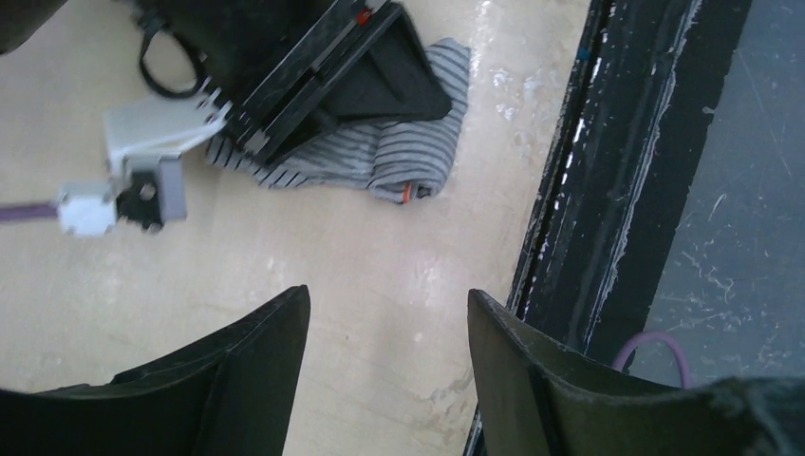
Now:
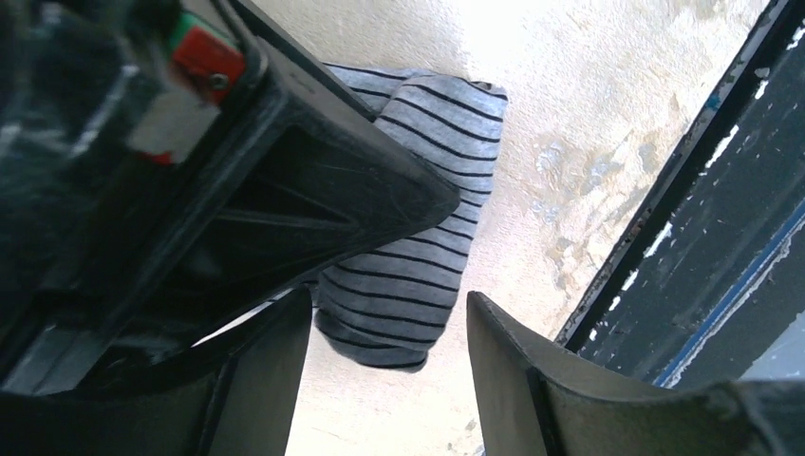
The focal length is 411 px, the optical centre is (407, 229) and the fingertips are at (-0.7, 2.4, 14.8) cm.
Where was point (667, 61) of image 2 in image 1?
[550, 24]
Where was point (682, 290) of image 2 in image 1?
[605, 169]
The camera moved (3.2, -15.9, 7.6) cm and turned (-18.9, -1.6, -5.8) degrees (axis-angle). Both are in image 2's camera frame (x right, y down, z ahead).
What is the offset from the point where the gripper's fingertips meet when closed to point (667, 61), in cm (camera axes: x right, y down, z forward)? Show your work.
Same point in image 1: (550, 24)
Lens distortion: small
Without the rotation = (550, 24) rotated by (18.9, 1.6, 5.8) degrees = (637, -169)
Shift in y = -169 - 61 = -230 px
Pixels from centre = -169 - 229 = -398 px
Depth = (focal length · move down - pixels from centre · move ahead) / shift = (411 · (-15.9) - (-398) · 7.6) / (-230) = (-6534.9 - (-3024.8)) / (-230) = -3510.1 / (-230) = 15.3 cm
Right of the camera ≈ 9.8 cm
Down from the camera ≈ -6.4 cm
From the fingertips = (right, down, depth) - fingertips = (9.8, -6.4, 15.3) - (-0.7, 2.4, 14.8) = (10.5, -8.8, 0.5) cm
Between the fingers? no
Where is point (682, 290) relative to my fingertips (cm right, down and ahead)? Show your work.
Same point in image 1: (605, 169)
Lens distortion: small
Without the rotation = (605, 169) rotated by (18.9, 1.6, 5.8) degrees = (654, 41)
Shift in y = 41 - 290 = -249 px
Pixels from centre = 41 - 229 = -188 px
Depth = (focal length · move down - pixels from centre · move ahead) / shift = (411 · (-15.9) - (-188) · 7.6) / (-249) = (-6534.9 - (-1428.8)) / (-249) = -5106.1 / (-249) = 20.5 cm
Right of the camera ≈ 13.9 cm
Down from the camera ≈ 3.0 cm
From the fingertips = (right, down, depth) - fingertips = (13.9, 3.0, 20.5) - (-0.7, 2.4, 14.8) = (14.6, 0.6, 5.7) cm
Between the fingers? no
